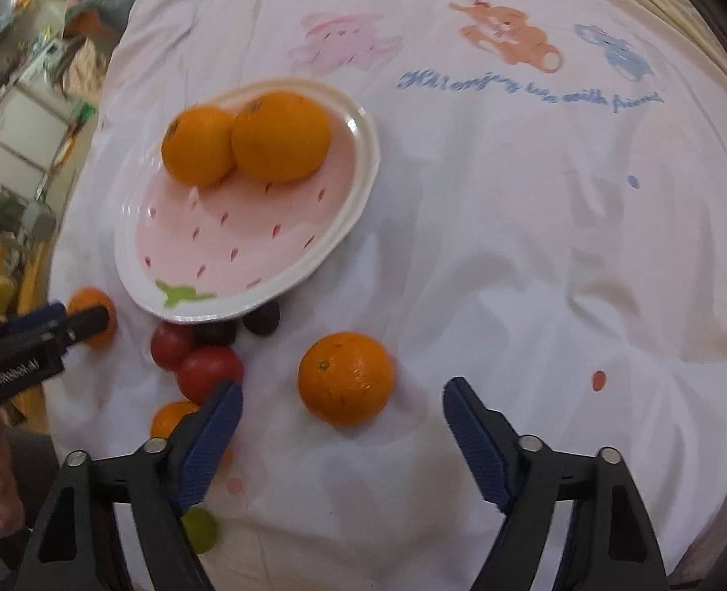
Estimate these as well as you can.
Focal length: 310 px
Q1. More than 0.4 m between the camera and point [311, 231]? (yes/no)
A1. no

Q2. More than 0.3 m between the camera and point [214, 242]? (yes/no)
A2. no

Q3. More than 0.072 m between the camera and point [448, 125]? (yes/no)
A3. yes

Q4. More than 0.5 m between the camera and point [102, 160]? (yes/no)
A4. no

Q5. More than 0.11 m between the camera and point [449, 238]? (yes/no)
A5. yes

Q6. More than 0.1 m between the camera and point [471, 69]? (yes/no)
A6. yes

